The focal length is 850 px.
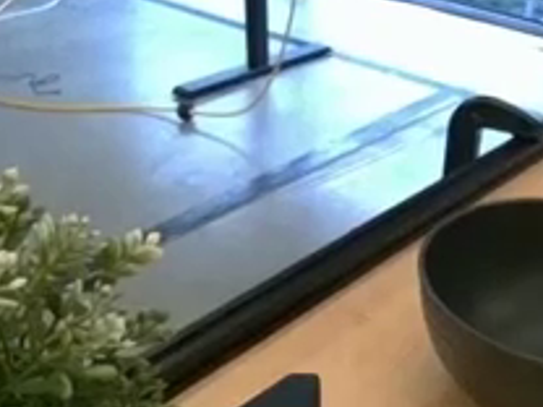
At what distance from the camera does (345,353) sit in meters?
0.464

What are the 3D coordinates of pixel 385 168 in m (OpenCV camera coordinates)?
(0.361, -0.109, 2.646)

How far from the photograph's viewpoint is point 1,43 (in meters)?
3.636

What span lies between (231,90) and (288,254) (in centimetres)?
116.2

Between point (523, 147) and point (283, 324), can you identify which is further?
point (523, 147)

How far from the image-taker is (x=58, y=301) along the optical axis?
224mm

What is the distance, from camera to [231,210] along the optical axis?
7.931ft

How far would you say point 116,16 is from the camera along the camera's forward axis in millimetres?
3966

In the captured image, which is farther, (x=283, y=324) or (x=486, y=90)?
(x=486, y=90)

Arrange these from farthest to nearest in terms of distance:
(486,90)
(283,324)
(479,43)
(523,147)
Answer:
(479,43) > (486,90) > (523,147) > (283,324)

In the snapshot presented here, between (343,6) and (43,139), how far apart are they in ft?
6.114

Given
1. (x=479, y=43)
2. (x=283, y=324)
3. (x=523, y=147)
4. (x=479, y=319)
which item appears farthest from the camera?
(x=479, y=43)

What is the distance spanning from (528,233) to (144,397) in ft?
0.921

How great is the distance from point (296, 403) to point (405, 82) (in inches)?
129.63

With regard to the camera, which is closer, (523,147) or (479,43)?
(523,147)

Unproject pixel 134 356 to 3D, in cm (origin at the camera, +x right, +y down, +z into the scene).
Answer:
(-3.6, 4.1, 23.4)

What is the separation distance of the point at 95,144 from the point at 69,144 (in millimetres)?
79

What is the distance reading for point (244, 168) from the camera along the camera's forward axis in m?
2.652

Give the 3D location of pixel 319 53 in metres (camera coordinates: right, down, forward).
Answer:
(0.211, -0.615, 3.551)

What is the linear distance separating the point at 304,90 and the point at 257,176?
74.3 centimetres

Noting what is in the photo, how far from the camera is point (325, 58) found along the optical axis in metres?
3.534

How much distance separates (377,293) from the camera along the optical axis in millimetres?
516

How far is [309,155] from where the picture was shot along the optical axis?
272.7cm
